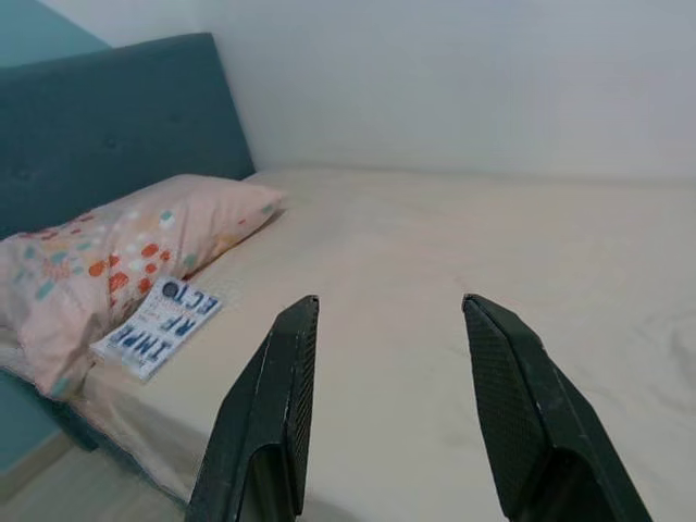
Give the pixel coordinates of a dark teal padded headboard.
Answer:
(121, 121)

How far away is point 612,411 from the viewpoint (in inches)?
19.12

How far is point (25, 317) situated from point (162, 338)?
0.804 feet

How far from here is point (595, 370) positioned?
536mm

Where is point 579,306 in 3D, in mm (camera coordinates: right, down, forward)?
(332, 73, 634)

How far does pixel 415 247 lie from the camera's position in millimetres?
852

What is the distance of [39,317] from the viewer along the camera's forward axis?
76.5 centimetres

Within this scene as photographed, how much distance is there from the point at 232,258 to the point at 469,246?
1.658 feet

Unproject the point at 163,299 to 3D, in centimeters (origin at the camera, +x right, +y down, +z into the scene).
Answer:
(-35.0, 8.4, 83.5)

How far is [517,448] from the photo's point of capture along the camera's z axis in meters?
0.078

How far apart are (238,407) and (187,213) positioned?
95.5 cm

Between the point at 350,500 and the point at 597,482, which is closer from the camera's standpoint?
the point at 597,482

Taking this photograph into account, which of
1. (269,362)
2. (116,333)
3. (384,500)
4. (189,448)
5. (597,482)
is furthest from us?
(116,333)

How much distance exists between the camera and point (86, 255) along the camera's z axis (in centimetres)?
84.5

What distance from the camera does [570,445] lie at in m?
0.067

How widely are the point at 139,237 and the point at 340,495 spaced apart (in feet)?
2.180

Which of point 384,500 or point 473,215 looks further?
point 473,215

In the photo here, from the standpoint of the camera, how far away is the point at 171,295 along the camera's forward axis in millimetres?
840
